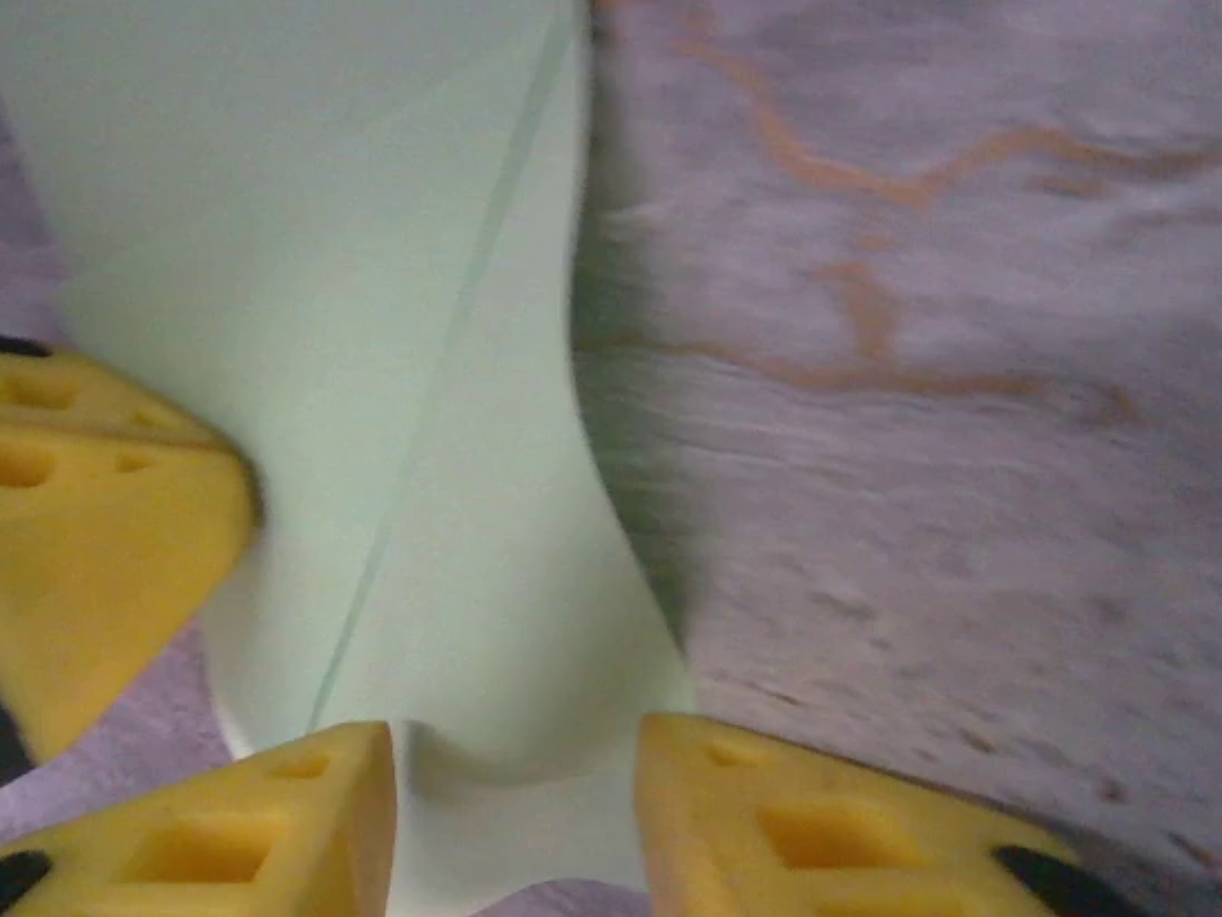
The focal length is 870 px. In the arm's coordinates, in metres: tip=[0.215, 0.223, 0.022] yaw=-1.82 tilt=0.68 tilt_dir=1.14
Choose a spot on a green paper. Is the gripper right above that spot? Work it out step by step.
Green paper: at (297, 114)
Going straight down, the gripper lands at: (560, 725)
Gap right in the image ~ -0.035 m
Gap up in the image ~ 0.066 m
Image right, in the arm's axes = (cos(yaw), sin(yaw)) = (cos(-1.82), sin(-1.82)) = (-0.247, -0.969)
Image up, in the arm's axes = (-sin(yaw), cos(yaw)) = (0.969, -0.247)
Move = gap right * image right + gap up * image up = -0.035 * (-0.247, -0.969) + 0.066 * (0.969, -0.247) = (0.073, 0.018) m
Target = tip + move = (0.215, 0.223) + (0.073, 0.018) = (0.288, 0.241) m
Length of the move = sqrt(0.073**2 + 0.018**2) = 0.075 m
Lined up (within 0.02 m)? 0.075 >= 0.02, so no
